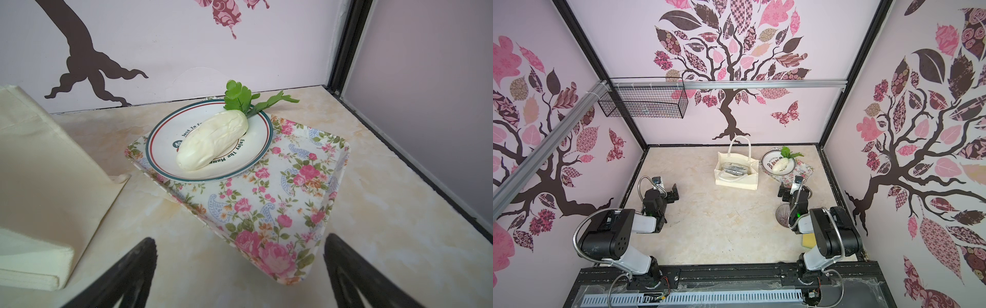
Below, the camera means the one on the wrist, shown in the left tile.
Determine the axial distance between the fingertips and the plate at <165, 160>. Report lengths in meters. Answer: about 0.164 meters
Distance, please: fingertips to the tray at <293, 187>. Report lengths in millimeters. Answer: about 151 millimeters
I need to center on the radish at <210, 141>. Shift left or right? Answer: left
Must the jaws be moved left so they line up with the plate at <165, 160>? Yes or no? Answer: yes
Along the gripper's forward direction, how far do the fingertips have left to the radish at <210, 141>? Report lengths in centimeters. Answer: about 15.1 centimeters
